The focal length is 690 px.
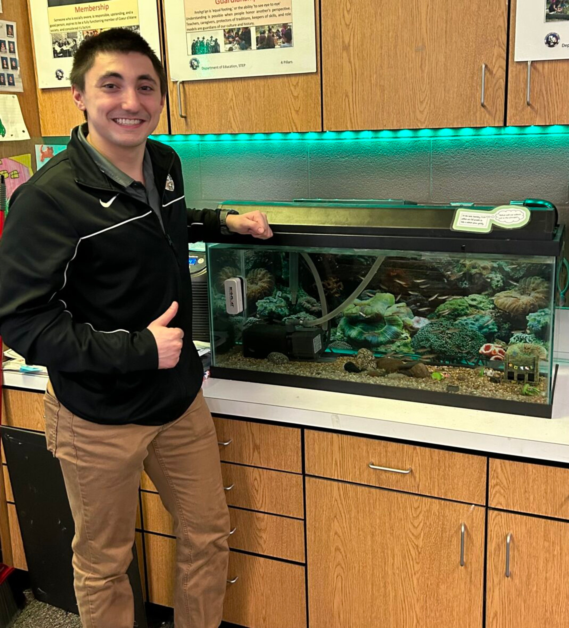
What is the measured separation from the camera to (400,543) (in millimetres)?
1794

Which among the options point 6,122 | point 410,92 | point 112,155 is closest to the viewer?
point 112,155

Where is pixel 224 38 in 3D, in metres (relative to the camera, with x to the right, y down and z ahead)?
(-0.18, -0.83, 2.07)

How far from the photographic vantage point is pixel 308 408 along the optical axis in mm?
1843

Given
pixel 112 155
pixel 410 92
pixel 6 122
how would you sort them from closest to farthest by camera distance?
pixel 112 155, pixel 410 92, pixel 6 122

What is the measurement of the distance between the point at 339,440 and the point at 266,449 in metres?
0.22

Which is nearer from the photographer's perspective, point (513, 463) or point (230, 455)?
point (513, 463)

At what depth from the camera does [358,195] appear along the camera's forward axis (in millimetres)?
2387

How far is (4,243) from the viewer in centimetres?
148

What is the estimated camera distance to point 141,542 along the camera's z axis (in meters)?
2.16

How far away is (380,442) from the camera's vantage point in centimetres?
176

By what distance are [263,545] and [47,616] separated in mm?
902

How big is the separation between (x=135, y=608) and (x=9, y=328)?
42.8 inches

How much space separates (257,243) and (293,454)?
0.59m

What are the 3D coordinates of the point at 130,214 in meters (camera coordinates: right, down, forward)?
(-0.35, -0.23, 1.56)

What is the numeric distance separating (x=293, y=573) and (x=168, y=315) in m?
0.88

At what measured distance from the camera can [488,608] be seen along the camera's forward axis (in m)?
1.74

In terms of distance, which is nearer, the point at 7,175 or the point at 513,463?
the point at 513,463

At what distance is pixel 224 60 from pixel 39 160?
0.88 metres

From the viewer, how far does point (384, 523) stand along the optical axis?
180cm

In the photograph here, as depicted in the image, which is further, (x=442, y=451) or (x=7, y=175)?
(x=7, y=175)

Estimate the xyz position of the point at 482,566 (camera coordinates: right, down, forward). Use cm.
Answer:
(49, 63, 171)

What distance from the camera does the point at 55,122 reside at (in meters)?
2.41
